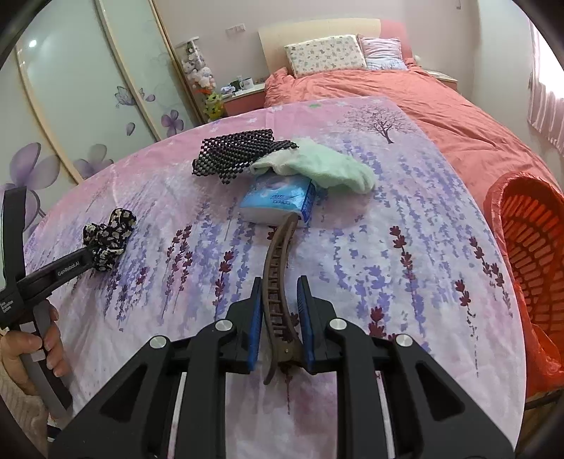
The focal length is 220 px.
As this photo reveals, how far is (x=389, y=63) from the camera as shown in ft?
4.429

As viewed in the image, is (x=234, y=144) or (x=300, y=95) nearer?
(x=234, y=144)

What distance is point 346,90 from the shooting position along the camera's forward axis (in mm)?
1137

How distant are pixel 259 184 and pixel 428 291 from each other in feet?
0.495

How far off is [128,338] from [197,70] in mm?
2237

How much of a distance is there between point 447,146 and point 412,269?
77.6 centimetres

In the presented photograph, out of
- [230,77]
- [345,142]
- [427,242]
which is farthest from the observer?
[230,77]

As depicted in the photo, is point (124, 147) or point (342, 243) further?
point (124, 147)

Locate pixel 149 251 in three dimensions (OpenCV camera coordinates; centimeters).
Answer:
(-13.4, 2.2, 18.9)

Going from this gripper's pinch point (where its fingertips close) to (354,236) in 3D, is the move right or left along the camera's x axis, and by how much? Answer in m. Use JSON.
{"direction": "right", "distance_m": 0.051}

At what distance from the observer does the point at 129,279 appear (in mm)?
171

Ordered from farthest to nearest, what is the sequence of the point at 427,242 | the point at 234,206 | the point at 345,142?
the point at 345,142 > the point at 234,206 > the point at 427,242

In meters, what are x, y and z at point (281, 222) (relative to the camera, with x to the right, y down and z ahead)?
(0.000, -0.006, 0.165)

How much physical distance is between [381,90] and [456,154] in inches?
31.79

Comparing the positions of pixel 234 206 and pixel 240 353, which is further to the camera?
pixel 234 206

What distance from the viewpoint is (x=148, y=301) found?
15.1 cm

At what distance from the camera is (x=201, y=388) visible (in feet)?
0.147

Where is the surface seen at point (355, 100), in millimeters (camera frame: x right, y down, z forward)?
(131, -231, 323)

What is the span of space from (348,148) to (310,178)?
0.297 feet

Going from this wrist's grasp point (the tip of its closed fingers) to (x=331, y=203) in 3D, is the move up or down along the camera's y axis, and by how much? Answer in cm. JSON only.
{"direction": "up", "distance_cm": 5.8}

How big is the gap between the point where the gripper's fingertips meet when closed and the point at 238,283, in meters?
0.036

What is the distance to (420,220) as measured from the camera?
0.145 meters

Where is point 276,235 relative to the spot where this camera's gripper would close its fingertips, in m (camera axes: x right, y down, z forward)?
(-0.005, -0.033, 0.014)

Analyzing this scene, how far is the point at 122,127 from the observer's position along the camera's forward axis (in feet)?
3.423

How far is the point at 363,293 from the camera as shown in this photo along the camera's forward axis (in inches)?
4.85

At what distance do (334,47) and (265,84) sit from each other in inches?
28.82

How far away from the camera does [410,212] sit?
152mm
